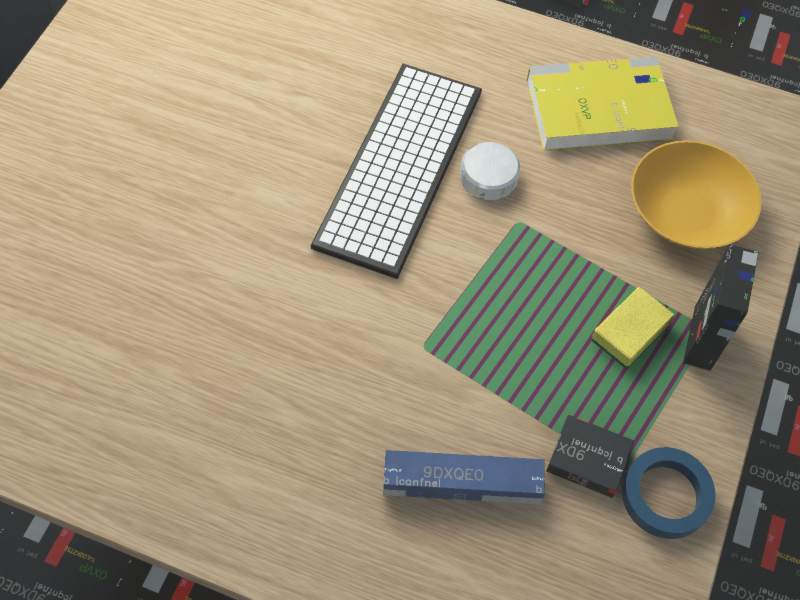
> How far into the scene is the box @ (x=590, y=456), counting from the camera? Tell me briefly.
Maybe 1.38 m.
> Are the camera and the spot at pixel (x=488, y=161) more than 1.1 m apart? (yes/no)
yes
> So how far away from us is the sponge @ (x=632, y=327) in this picture? Tell me briefly.
1.47 m from the camera.
> Which of the two, the bowl @ (x=696, y=194) or the spot at pixel (x=286, y=460), is further from the camera? Answer in a sentence.
That's the bowl @ (x=696, y=194).
> How big is the depth gap between the spot at pixel (x=297, y=28) and the spot at pixel (x=115, y=332)? Answer in a sentence.
My estimate is 0.27 m.
> Estimate how far from the lens the spot at pixel (x=418, y=493) is. Answer in a sentence.
It's 1.36 m away.
> Depth reading at the spot at pixel (x=635, y=139)? Tell me briefly.
About 1.65 m from the camera.
